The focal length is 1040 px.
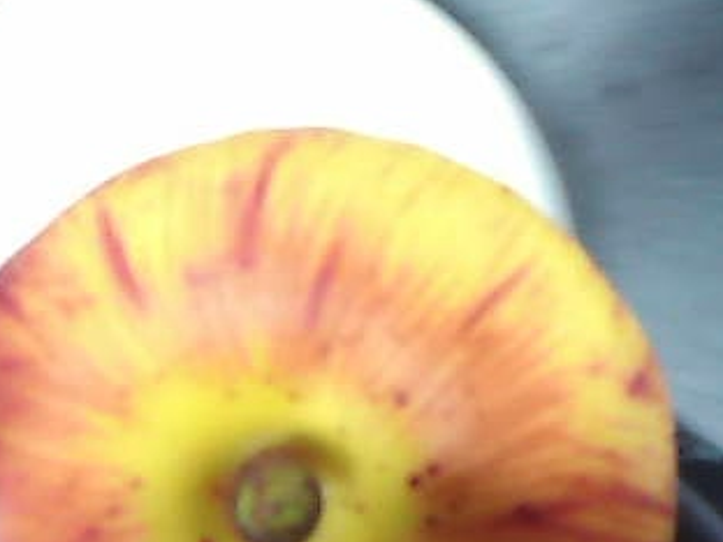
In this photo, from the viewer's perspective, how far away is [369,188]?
0.303 ft

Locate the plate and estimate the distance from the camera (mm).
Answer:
[179, 86], 308 mm

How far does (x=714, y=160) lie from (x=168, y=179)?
0.839 feet

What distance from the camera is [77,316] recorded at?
0.287 ft

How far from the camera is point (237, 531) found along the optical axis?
8.7cm

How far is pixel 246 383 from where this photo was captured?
0.287ft

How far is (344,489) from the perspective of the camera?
88mm

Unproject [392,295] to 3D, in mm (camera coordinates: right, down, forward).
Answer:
(3, 2, 89)

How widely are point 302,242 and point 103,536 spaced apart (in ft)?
0.09

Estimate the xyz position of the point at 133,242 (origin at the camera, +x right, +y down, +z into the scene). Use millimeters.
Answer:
(-20, -2, 90)

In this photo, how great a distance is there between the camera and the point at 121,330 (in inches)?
3.42

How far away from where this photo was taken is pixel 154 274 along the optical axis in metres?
0.09

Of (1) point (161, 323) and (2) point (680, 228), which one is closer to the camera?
(1) point (161, 323)

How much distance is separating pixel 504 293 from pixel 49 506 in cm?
4.1

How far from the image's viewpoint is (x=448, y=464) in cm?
8.8

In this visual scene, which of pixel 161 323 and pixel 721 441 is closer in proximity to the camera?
pixel 161 323

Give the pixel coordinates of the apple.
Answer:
(293, 448)
